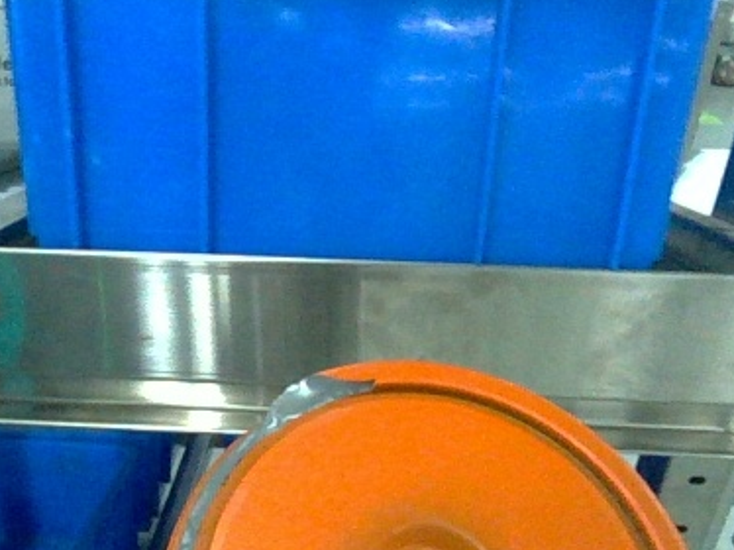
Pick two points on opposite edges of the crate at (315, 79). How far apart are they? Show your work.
True size ~ 31.5 cm
Edge pixels: (16, 79), (695, 79)
Apparent size = 695 - 16 = 679 px
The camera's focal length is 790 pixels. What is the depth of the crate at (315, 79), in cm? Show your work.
Distance = focal length * true size / apparent size = 790 * 31.5 / 679 = 36.6 cm
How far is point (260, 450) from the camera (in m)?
0.067
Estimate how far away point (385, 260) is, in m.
0.391
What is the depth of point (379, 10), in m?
0.346
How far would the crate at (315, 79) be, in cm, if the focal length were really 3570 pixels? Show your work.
Distance = focal length * true size / apparent size = 3570 * 31.5 / 679 = 165.6 cm
